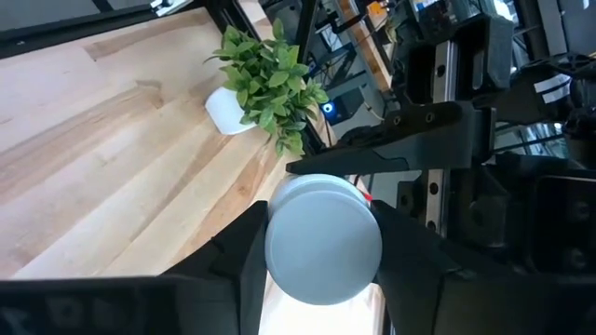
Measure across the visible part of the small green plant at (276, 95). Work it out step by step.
Actual size ≈ 15.6 cm
Opposite edges: (239, 31), (301, 139)
Size in the image = √((301 − 239)² + (139 − 31)²) = 125 px
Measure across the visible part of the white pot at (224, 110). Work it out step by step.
Actual size ≈ 6.4 cm
Opposite edges: (215, 91), (240, 132)
Size in the image = √((240 − 215)² + (132 − 91)²) = 48 px
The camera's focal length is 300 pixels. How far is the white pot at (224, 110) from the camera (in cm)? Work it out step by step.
Depth = focal length × actual size ÷ size in the image = 300 × 6.4 ÷ 48 = 40.0 cm
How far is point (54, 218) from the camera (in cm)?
24.7
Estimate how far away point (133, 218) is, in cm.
30.0
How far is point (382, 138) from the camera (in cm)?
14.4
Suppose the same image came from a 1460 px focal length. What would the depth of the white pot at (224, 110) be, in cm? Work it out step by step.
Depth = focal length × actual size ÷ size in the image = 1460 × 6.4 ÷ 48 = 194.7 cm
